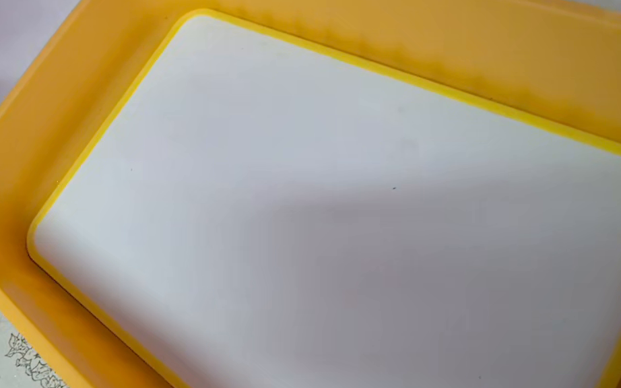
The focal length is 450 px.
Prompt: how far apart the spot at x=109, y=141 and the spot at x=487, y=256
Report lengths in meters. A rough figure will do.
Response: Roughly 0.24 meters.

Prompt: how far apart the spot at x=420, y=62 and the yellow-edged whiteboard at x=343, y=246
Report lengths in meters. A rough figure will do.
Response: Roughly 0.11 meters.

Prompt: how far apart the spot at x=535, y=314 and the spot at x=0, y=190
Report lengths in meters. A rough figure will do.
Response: Roughly 0.30 meters.

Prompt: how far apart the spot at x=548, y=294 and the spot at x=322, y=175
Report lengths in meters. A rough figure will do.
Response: Roughly 0.12 meters.

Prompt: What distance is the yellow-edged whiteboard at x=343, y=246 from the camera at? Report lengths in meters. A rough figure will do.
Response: Roughly 0.26 meters.

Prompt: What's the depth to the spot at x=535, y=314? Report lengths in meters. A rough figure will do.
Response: Roughly 0.24 meters.

